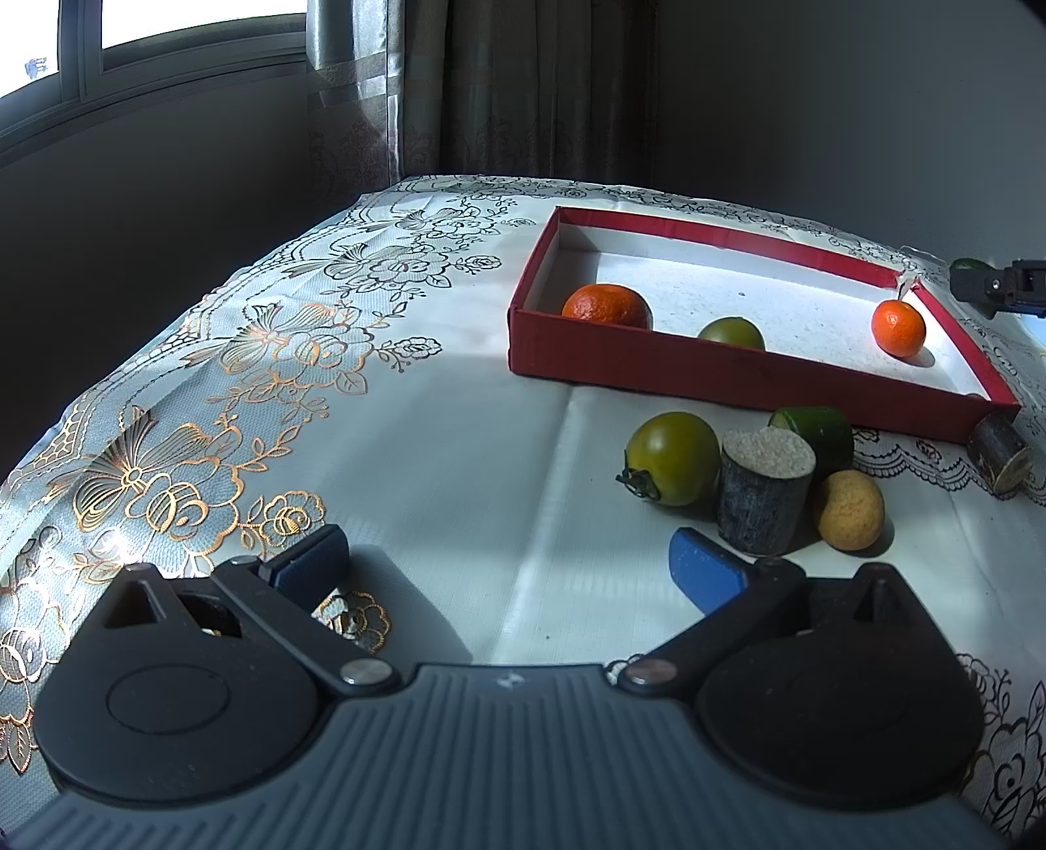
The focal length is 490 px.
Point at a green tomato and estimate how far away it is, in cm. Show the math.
Location: (673, 452)
Opposite edges: (659, 503), (688, 413)
Apparent span = √((688 - 659)² + (503 - 413)²) = 95 px
Physical span ≈ 3.1 cm
Distance = focal length × physical span / apparent span = 490 × 3.1 / 95 = 16.0 cm
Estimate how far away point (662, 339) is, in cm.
19.6
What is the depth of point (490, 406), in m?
0.21
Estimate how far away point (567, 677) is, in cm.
6.0
